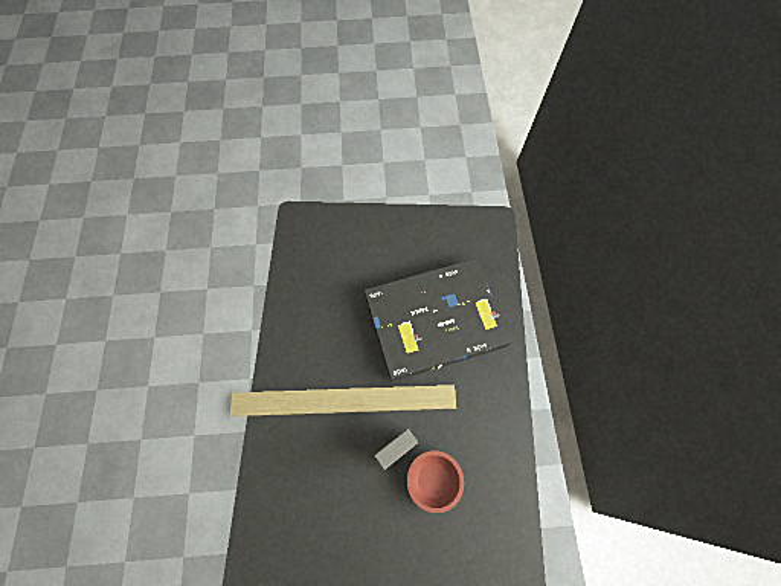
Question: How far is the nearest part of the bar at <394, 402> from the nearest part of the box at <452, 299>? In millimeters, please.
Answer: 5

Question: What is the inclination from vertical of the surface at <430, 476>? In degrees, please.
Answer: 90

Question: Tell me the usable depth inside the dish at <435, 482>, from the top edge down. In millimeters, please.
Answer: 15

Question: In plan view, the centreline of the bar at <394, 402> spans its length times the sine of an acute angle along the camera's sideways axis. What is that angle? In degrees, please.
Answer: 89

